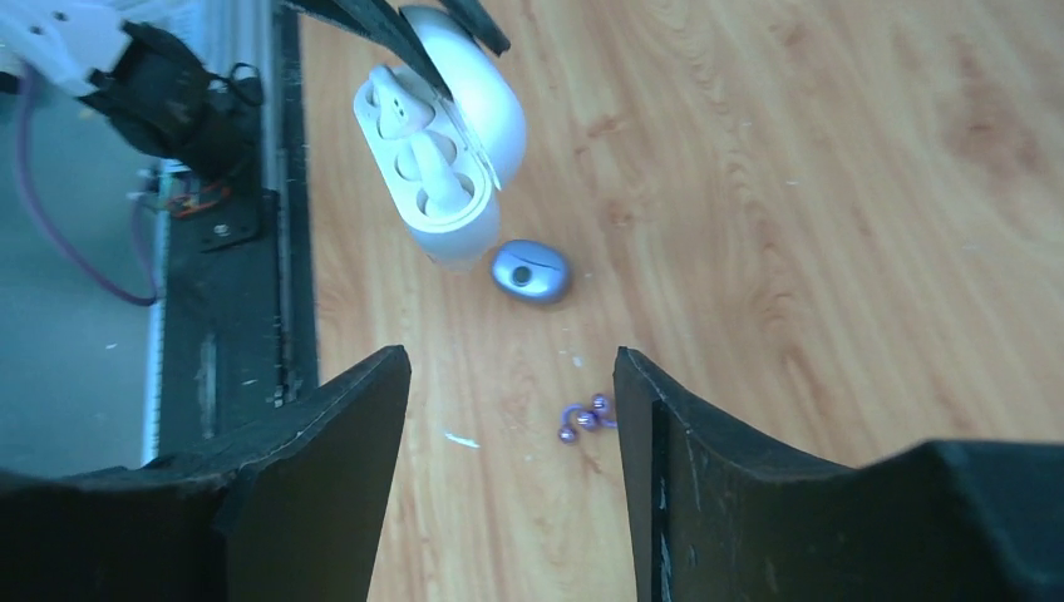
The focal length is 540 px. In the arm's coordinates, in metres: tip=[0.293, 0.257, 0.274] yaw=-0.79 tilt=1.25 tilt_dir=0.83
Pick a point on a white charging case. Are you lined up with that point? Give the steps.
White charging case: pixel (478, 122)
Spot straight below the gripper: (574, 449)
Gap right in the picture ≈ 0.003 m
Gap up in the picture ≈ 0.039 m
Picture right, in the arm's axes = (cos(yaw), sin(yaw)) = (cos(-0.79), sin(-0.79)) = (0.704, -0.710)
Picture up, in the arm's axes = (-sin(yaw), cos(yaw)) = (0.710, 0.704)
Move = gap right * picture right + gap up * picture up = 0.003 * (0.704, -0.710) + 0.039 * (0.710, 0.704) = (0.030, 0.025) m
Goal = tip + move = (0.293, 0.257) + (0.030, 0.025) = (0.323, 0.282) m
Length of the move = sqrt(0.030^2 + 0.025^2) = 0.039 m
Lined up (within 0.02 m)? 0.039 >= 0.02, so no
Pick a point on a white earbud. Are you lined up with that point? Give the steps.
White earbud: pixel (408, 113)
Spot straight below the gripper: (574, 449)
Gap right in the picture ≈ -0.020 m
Gap up in the picture ≈ 0.058 m
Picture right, in the arm's axes = (cos(yaw), sin(yaw)) = (cos(-0.79), sin(-0.79)) = (0.704, -0.710)
Picture up, in the arm's axes = (-sin(yaw), cos(yaw)) = (0.710, 0.704)
Move = gap right * picture right + gap up * picture up = -0.020 * (0.704, -0.710) + 0.058 * (0.710, 0.704) = (0.027, 0.055) m
Goal = tip + move = (0.293, 0.257) + (0.027, 0.055) = (0.320, 0.312) m
Length of the move = sqrt(0.027^2 + 0.055^2) = 0.061 m
Lined up (within 0.02 m)? 0.061 >= 0.02, so no
